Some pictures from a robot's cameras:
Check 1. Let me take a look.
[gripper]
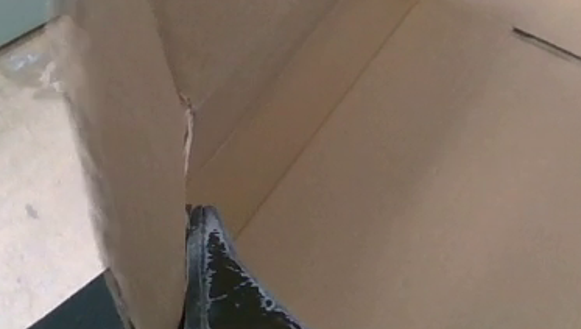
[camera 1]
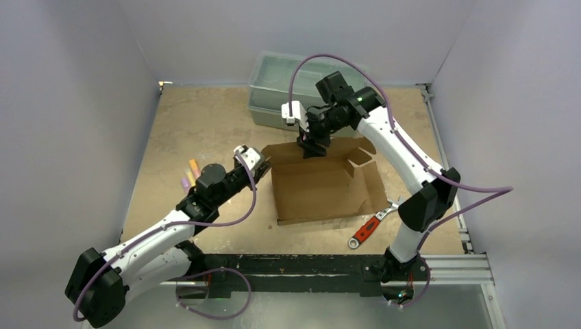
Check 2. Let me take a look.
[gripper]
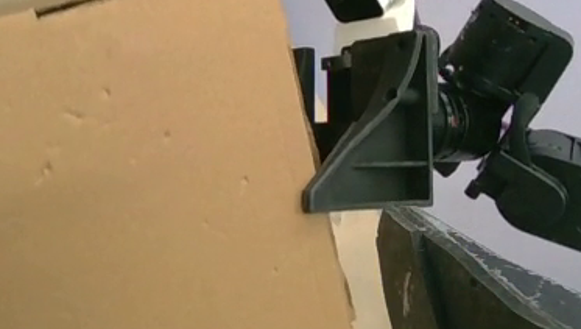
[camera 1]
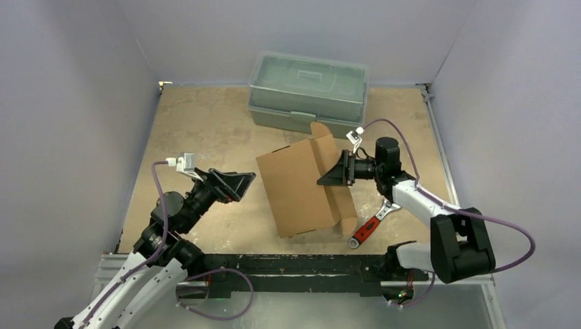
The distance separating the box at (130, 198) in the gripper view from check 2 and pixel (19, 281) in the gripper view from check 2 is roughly 5.7 cm.
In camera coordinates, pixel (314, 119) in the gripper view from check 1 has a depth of 35.9 cm.
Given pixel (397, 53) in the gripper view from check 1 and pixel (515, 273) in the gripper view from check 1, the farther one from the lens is pixel (397, 53) in the gripper view from check 1.
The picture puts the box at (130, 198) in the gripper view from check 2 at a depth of 29.0 cm.
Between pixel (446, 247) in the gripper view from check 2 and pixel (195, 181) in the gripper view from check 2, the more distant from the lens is pixel (195, 181) in the gripper view from check 2.
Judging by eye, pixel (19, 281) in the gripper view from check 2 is 26.6 cm from the camera.
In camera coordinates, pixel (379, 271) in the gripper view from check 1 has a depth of 33.5 cm.
